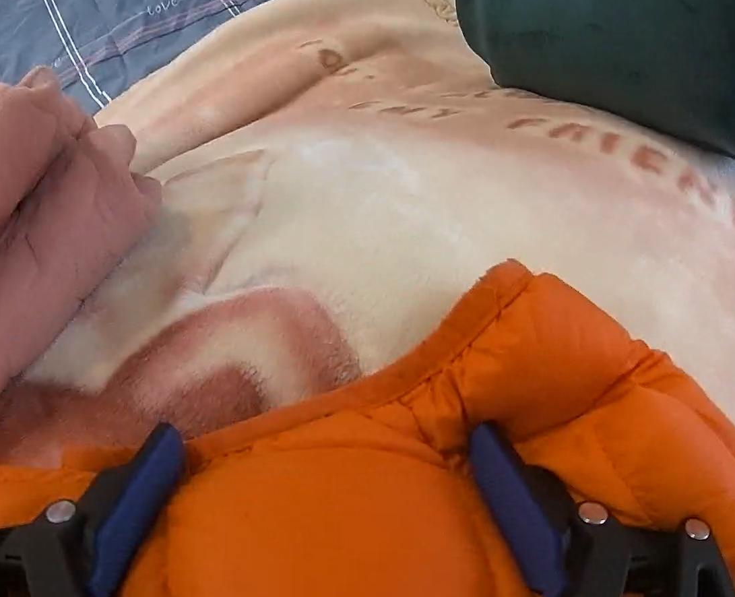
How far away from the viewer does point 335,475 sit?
9.2cm.
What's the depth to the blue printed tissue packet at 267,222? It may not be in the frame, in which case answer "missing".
missing
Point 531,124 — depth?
21.5cm.
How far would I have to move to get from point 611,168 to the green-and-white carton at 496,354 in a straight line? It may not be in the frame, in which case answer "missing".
missing
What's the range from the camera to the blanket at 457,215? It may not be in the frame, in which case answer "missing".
16.2cm.
